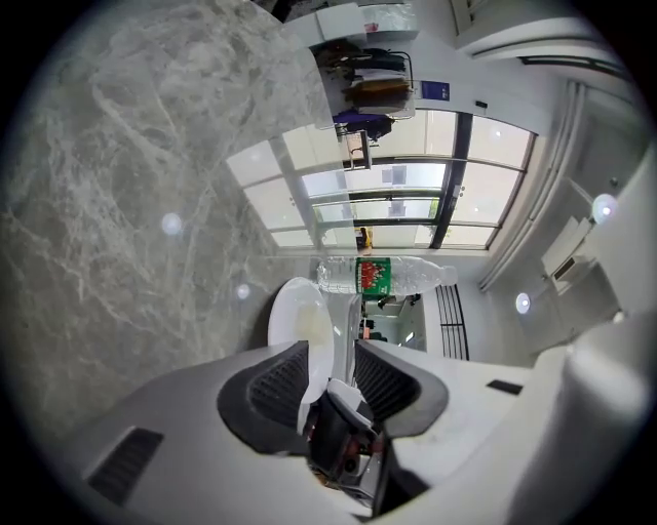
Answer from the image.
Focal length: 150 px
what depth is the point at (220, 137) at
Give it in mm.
82 mm
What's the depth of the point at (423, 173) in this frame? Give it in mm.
2788 mm
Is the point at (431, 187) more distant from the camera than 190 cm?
yes
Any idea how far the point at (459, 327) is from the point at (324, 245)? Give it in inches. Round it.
219 in
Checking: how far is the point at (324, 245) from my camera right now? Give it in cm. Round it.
30 cm
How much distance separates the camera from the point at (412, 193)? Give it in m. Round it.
3.18 m
